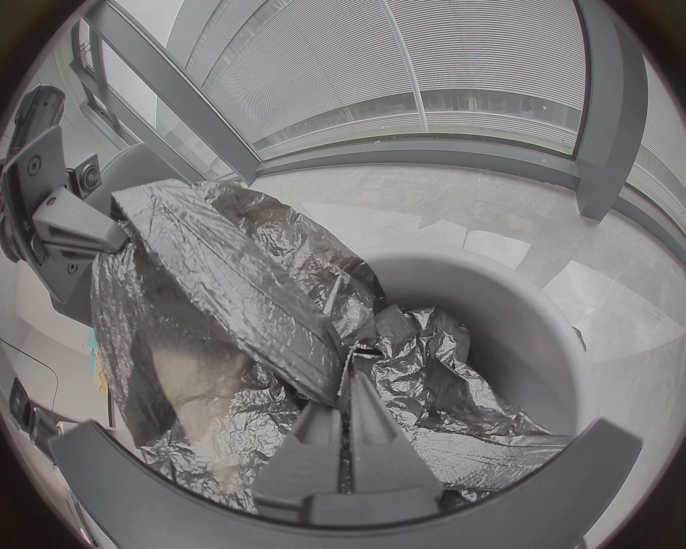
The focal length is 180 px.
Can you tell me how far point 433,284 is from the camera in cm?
11.6

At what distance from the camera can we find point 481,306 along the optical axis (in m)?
0.10
